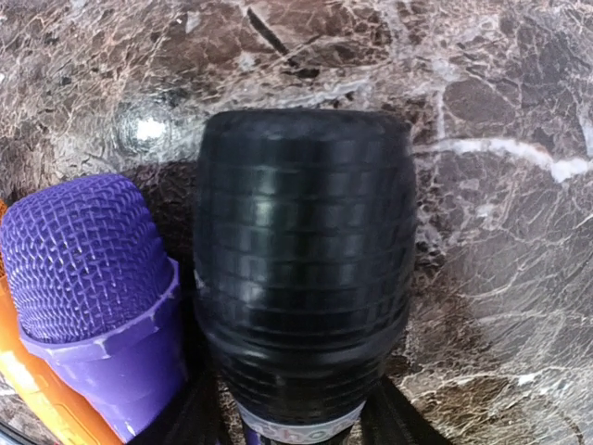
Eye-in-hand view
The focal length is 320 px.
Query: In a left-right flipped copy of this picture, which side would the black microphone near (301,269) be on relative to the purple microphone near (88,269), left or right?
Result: left
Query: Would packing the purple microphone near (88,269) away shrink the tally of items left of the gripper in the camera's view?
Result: yes
